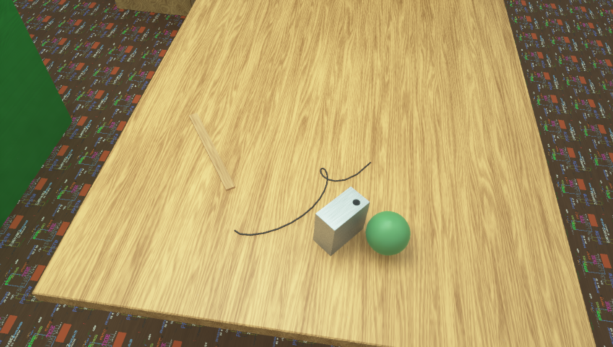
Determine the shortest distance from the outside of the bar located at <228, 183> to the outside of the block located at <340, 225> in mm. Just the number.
178

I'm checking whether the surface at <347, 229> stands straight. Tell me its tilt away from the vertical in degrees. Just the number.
0

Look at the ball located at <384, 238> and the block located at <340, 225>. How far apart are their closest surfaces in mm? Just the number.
9

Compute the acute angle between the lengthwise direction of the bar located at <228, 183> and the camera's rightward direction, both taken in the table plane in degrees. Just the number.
63

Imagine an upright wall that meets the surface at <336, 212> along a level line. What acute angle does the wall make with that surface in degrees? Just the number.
90

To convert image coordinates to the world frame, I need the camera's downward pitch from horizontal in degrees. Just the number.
51

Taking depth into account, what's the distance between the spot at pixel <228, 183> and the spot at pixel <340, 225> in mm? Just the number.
248

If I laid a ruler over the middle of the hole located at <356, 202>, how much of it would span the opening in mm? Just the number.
13

